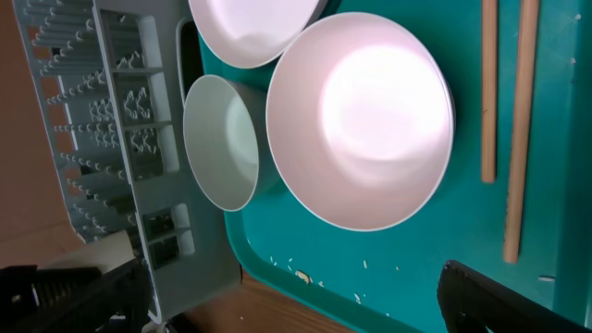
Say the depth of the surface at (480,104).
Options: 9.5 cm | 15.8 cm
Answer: 15.8 cm
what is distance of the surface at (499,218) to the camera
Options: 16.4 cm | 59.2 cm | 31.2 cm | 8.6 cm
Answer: 16.4 cm
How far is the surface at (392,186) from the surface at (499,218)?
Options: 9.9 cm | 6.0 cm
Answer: 6.0 cm
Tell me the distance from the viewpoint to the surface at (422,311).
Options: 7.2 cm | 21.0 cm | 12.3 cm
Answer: 21.0 cm
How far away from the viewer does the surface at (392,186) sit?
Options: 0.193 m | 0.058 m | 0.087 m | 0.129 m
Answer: 0.193 m
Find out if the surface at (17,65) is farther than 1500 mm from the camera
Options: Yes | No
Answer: No
